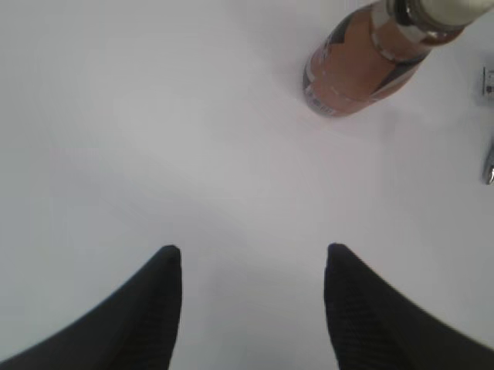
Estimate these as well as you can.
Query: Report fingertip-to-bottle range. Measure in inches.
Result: 5.7 inches from the fingertips.
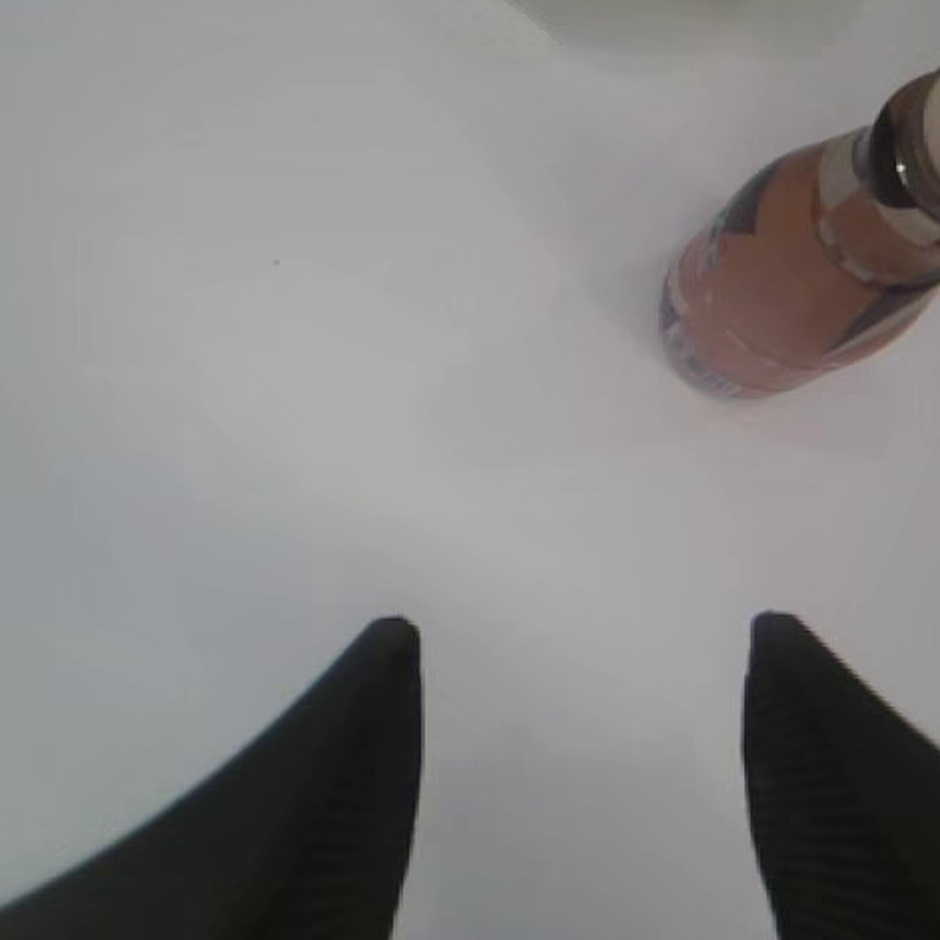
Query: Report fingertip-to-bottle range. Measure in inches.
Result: 5.2 inches from the fingertips.
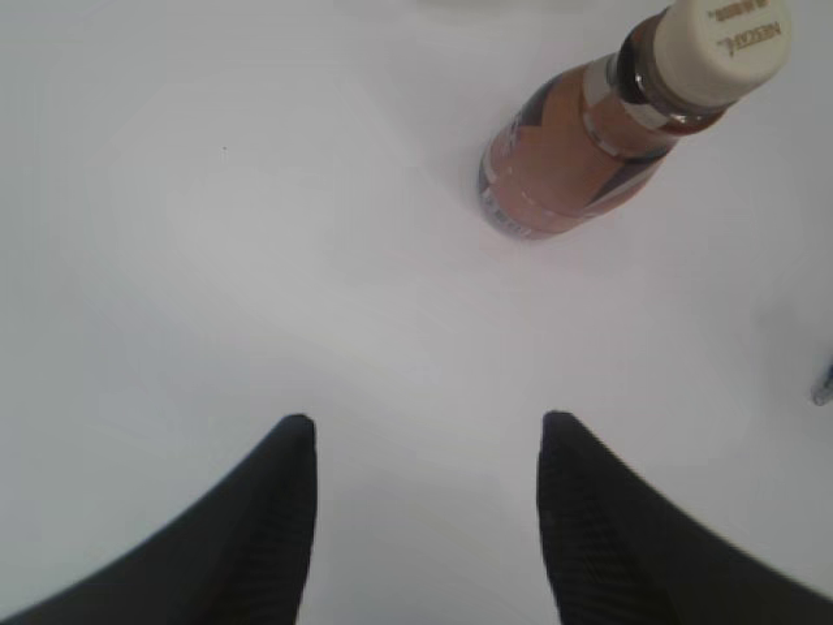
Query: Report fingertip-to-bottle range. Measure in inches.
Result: 5.4 inches from the fingertips.
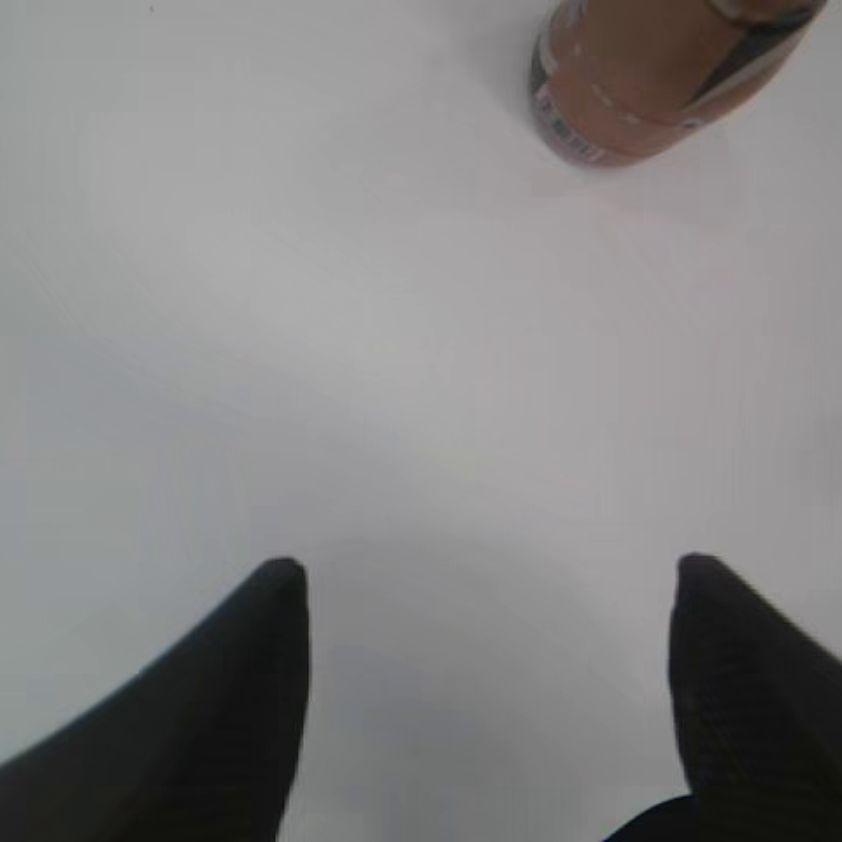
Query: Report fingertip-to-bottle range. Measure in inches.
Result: 6.5 inches from the fingertips.
